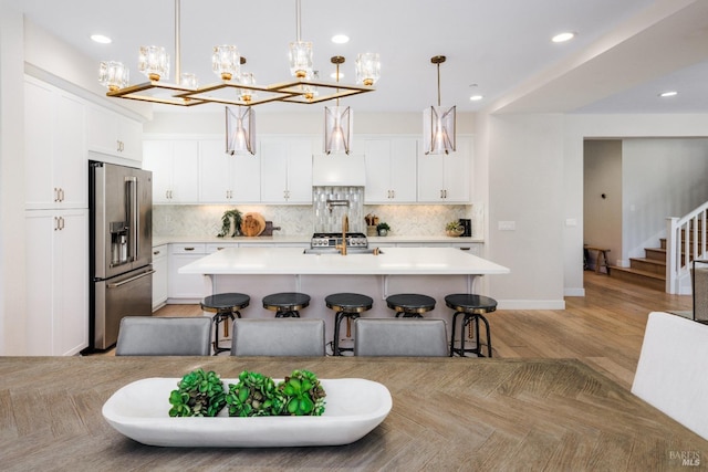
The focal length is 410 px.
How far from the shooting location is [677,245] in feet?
20.3

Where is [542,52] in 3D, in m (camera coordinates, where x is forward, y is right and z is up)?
(3.52, 1.61, 1.57)

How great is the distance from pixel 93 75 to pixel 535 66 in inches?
158

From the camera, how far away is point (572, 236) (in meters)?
6.04

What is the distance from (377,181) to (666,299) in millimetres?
4408

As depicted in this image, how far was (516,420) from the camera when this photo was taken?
3.57 ft

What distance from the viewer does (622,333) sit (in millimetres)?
4328

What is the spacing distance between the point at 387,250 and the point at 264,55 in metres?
2.07

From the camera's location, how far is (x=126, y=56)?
144 inches

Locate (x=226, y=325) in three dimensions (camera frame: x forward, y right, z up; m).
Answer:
(3.24, -1.00, -0.70)

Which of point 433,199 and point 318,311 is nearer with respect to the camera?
point 318,311

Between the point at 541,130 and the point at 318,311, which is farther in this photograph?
the point at 541,130

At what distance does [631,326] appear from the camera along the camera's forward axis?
4566mm

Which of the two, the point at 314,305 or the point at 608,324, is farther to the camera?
the point at 608,324

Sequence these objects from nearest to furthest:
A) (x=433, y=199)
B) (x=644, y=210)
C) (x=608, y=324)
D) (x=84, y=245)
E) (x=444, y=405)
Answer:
(x=444, y=405) < (x=84, y=245) < (x=608, y=324) < (x=433, y=199) < (x=644, y=210)

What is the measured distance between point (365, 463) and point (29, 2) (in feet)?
11.3

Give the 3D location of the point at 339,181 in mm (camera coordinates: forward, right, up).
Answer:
(5543, -201, 728)

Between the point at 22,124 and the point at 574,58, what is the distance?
167 inches

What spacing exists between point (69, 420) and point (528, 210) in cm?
521

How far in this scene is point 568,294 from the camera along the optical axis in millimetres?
6055

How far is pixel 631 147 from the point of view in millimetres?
7863

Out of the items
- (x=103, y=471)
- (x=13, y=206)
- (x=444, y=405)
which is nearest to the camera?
(x=103, y=471)

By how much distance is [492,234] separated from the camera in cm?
529
